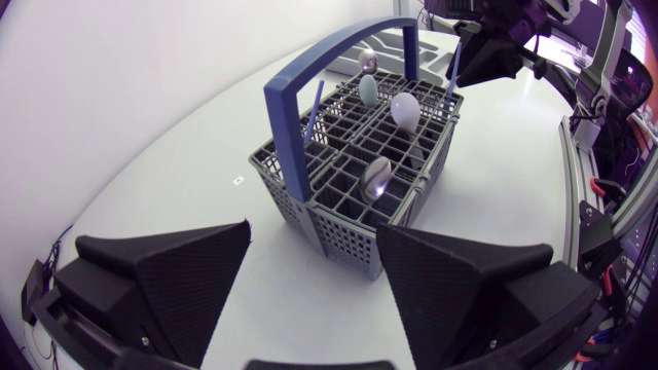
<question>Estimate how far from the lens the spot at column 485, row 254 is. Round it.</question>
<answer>Its depth is about 4 centimeters.</answer>
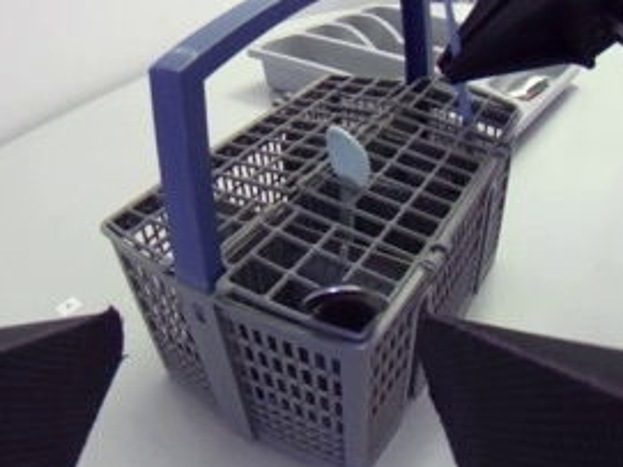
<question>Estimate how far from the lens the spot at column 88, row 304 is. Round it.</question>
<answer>Its depth is about 37 centimeters.</answer>
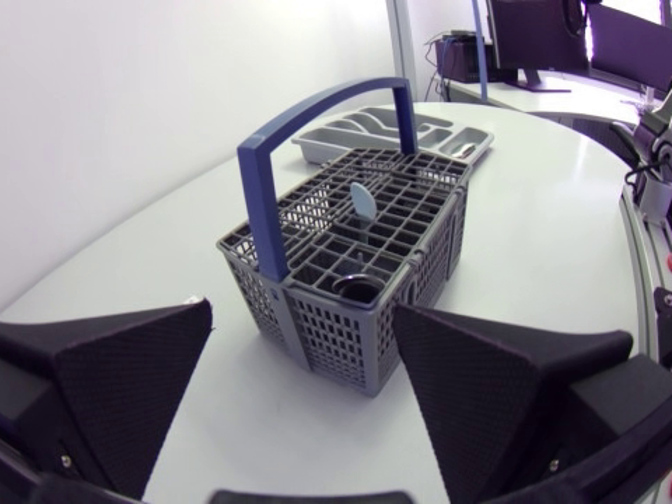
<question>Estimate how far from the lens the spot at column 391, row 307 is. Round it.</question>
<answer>Its depth is about 20 centimeters.</answer>
